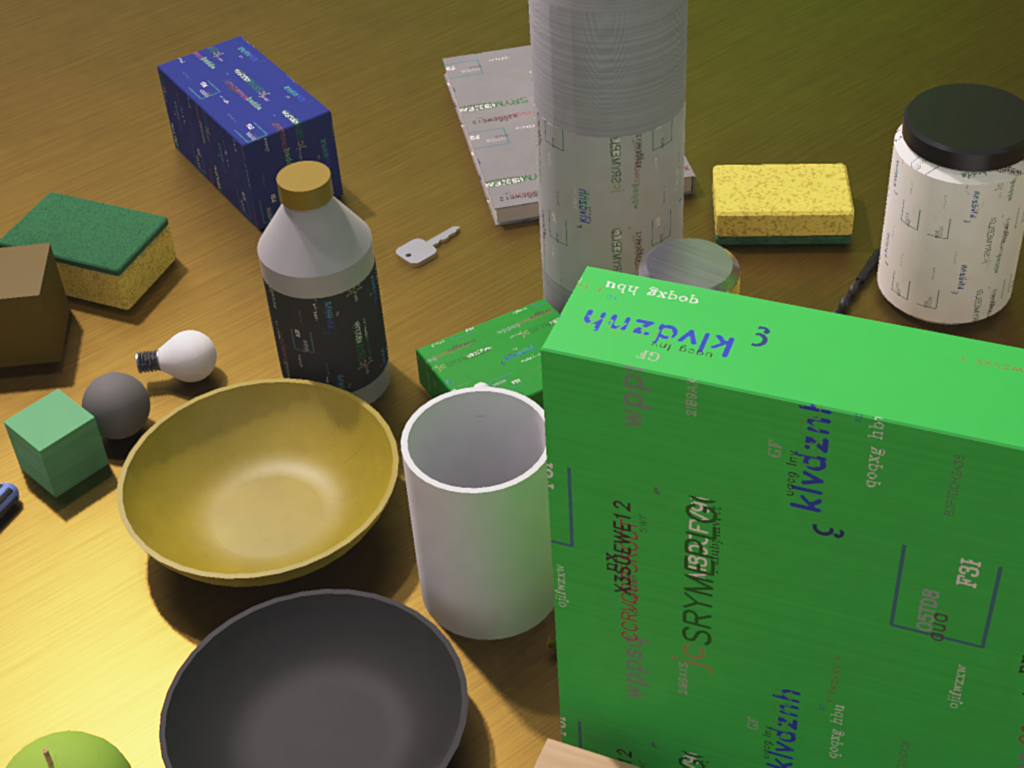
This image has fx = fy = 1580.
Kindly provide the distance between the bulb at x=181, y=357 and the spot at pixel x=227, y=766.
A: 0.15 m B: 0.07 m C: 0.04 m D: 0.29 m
D
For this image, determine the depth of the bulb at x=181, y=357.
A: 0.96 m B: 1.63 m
A
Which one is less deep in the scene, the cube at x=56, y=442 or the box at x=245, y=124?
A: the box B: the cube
B
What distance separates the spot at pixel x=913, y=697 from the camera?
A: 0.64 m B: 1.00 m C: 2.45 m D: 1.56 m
A
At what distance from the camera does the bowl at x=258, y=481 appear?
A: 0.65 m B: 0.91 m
B
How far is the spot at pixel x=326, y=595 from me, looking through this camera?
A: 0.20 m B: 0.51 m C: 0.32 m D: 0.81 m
D
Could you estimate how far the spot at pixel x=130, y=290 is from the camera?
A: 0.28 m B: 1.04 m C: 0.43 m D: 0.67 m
B
